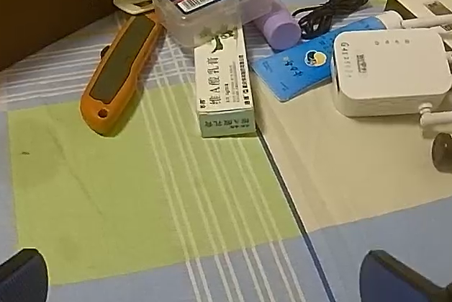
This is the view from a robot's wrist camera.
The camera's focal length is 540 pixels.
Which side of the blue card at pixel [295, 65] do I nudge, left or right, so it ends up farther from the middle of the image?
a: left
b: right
a: left
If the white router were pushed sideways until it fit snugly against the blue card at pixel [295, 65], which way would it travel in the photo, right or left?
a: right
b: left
b: left
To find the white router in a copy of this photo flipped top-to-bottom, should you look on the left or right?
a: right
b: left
a: right
